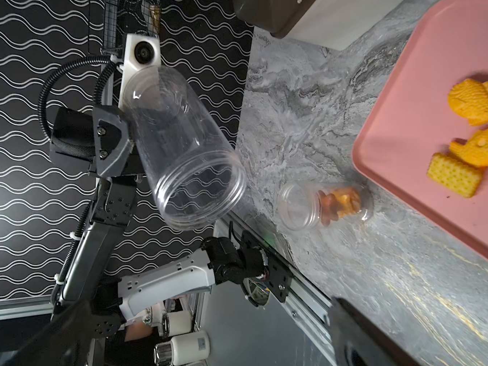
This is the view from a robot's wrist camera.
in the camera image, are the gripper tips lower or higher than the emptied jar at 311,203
Lower
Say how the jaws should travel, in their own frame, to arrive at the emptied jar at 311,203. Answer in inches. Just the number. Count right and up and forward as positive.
(5.0, -3.4, 8.2)
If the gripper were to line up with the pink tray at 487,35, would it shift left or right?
right
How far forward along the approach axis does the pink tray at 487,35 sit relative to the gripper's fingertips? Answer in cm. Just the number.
23.2
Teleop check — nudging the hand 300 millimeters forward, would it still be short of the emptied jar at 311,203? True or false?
False
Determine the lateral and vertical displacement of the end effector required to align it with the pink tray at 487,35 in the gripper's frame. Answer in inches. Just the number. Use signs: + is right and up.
(11.4, 3.8)
